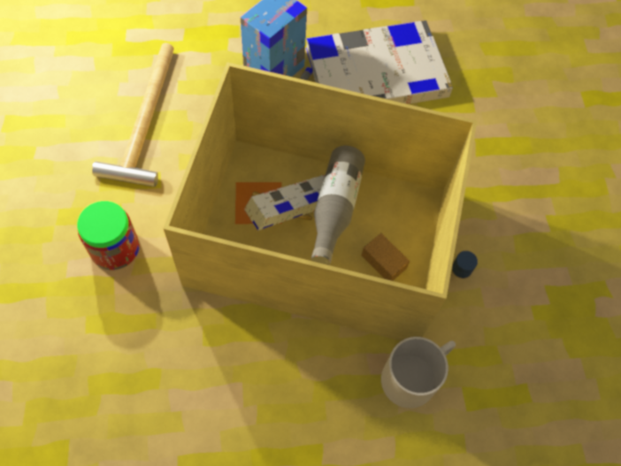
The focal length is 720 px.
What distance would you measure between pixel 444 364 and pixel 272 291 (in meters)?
0.282

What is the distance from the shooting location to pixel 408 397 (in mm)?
1065

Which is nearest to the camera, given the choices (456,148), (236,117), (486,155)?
(456,148)

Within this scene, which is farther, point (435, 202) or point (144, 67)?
point (144, 67)

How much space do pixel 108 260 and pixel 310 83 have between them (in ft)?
1.405

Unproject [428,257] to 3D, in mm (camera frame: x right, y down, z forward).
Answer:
(203, 43, 1232)

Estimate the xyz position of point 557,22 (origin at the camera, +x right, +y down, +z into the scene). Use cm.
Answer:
(51.5, -43.8, 147.7)

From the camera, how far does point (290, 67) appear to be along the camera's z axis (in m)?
1.354

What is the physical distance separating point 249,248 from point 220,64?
1.777 feet

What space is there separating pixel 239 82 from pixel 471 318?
54.4cm

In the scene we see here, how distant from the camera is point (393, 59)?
1.378 m

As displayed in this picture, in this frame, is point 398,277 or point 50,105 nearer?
point 398,277

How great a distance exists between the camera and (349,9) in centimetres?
146.7

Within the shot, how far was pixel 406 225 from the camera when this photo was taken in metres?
1.257

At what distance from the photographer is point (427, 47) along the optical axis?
139.5 centimetres

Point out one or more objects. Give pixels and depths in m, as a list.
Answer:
- hammer [140, 130]: 1.290 m
- bottle [337, 200]: 1.132 m
- mug [415, 371]: 1.144 m
- cylinder [464, 264]: 1.191 m

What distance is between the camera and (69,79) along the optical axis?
1.361 metres

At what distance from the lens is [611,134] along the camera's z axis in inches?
53.61
